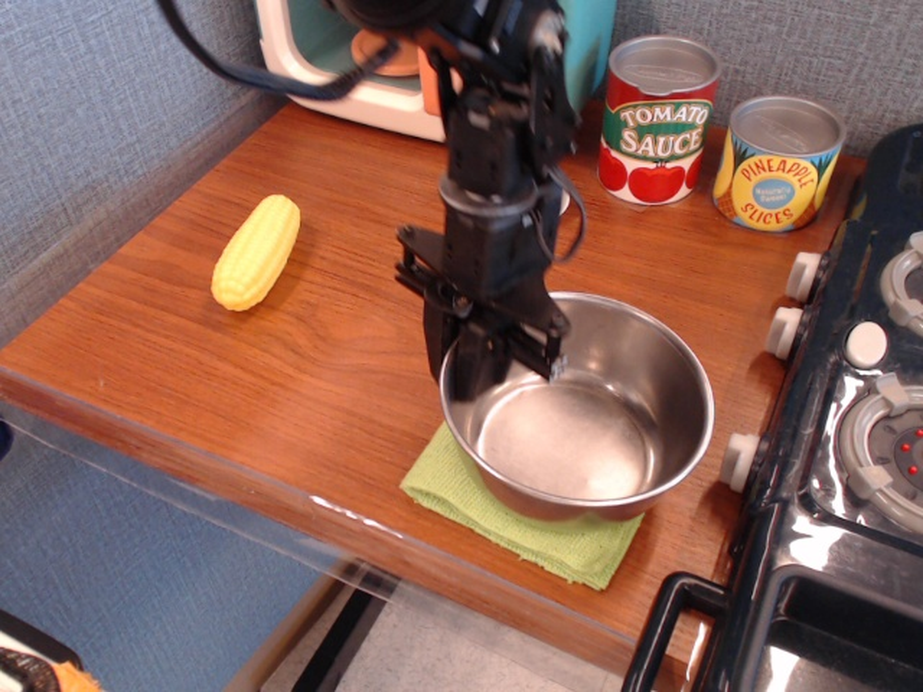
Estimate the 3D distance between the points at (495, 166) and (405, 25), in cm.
10.0
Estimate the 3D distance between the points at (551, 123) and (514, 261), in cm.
6.3
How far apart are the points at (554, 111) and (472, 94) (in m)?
0.034
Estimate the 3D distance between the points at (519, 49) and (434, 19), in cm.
4.4
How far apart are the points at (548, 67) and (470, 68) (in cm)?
2.8
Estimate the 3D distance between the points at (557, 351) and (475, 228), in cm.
6.1
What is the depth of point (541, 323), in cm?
35.9
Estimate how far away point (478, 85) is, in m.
0.359
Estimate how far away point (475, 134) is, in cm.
33.4
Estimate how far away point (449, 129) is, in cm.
34.1
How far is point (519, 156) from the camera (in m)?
0.340
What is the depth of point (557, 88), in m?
0.327
